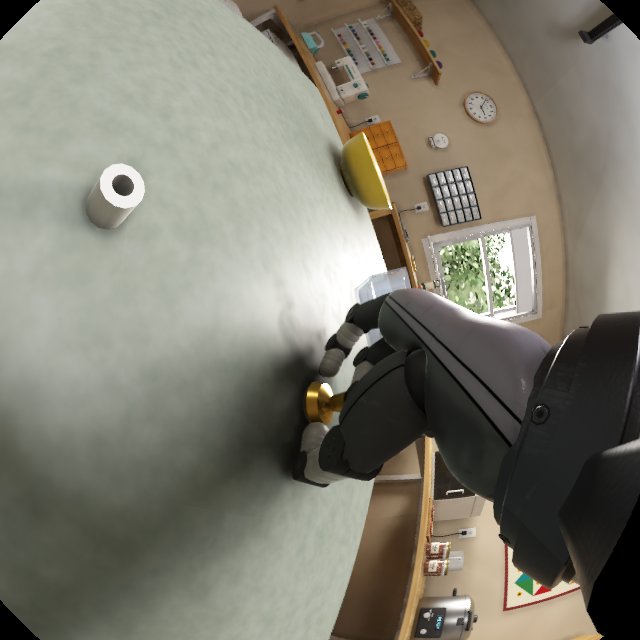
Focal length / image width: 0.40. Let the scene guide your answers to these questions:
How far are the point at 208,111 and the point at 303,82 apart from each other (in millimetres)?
384

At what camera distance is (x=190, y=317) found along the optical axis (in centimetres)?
8.7

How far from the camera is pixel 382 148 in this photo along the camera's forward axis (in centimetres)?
150.2

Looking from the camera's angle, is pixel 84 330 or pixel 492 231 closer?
pixel 84 330

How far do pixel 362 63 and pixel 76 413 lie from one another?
2.57 meters

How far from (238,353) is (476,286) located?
966.7 cm

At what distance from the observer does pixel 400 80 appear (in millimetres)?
1363

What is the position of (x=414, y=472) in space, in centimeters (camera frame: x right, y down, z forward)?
(73.7, 118.9, 166.0)

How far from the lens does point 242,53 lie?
0.476 feet

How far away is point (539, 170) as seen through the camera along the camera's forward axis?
4.336ft

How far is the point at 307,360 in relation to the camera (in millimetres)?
163

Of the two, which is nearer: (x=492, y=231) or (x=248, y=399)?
(x=248, y=399)

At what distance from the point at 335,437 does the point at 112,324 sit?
89 mm

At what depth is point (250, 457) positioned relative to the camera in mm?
98

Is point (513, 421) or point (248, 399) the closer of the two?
point (513, 421)

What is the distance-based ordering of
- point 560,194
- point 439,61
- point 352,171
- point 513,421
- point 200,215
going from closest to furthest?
point 513,421, point 200,215, point 352,171, point 439,61, point 560,194

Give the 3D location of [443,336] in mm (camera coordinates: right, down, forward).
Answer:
(35, 5, 67)

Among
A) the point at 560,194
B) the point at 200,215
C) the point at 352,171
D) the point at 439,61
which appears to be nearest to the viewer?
the point at 200,215

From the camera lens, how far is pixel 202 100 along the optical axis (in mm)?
100

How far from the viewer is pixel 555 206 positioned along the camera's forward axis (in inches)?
54.94

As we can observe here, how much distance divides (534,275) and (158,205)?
263.4 cm

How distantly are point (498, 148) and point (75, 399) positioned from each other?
8.092ft

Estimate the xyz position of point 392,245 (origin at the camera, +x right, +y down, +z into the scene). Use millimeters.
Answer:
(620, -637, 2071)
